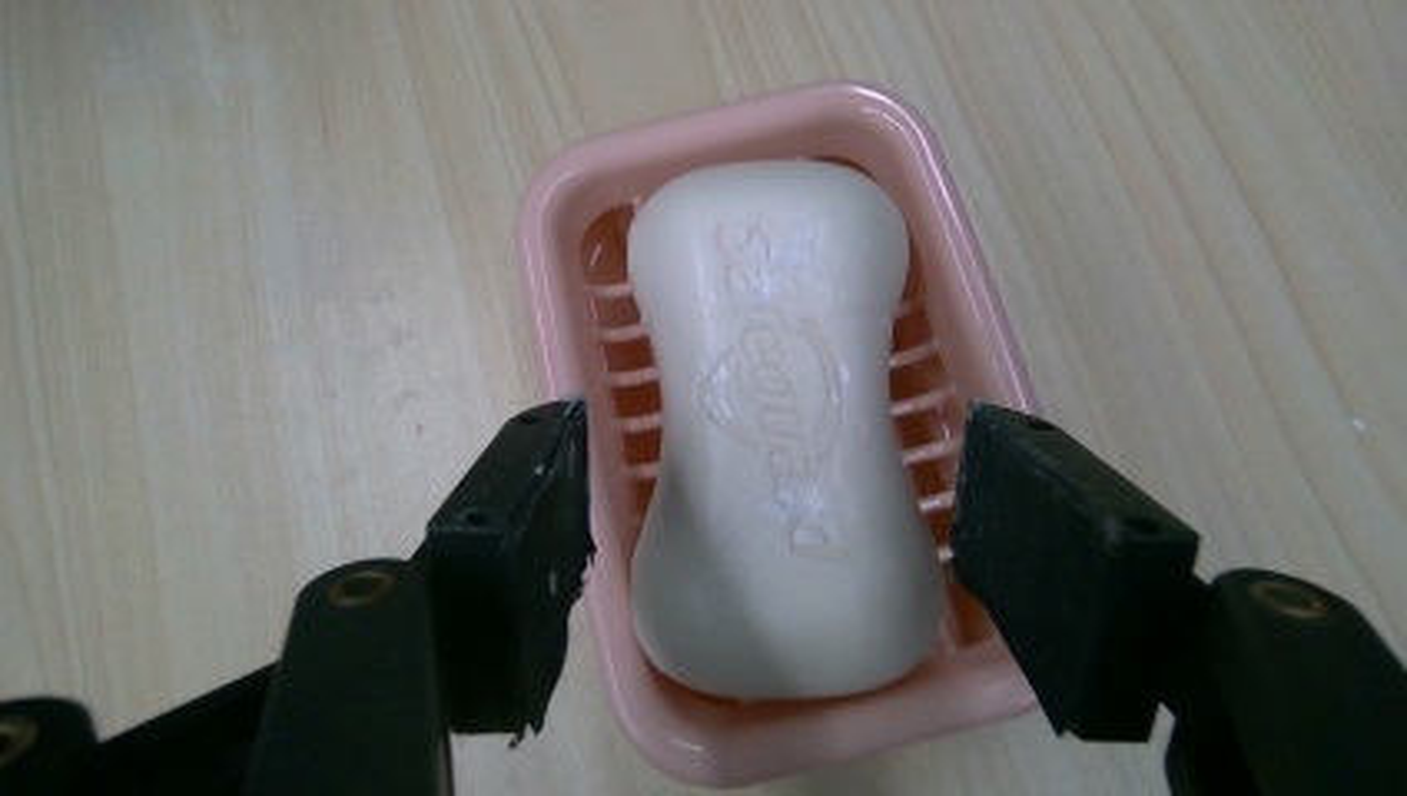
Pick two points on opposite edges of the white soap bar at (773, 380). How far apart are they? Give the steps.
True span ≈ 9.0 cm
Edge pixels: (762, 162), (791, 696)
Span in pixels = √((791 - 762)² + (696 - 162)²) = 535 px
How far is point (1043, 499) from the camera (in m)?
0.078
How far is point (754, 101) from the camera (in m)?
0.145
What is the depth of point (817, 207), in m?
0.123
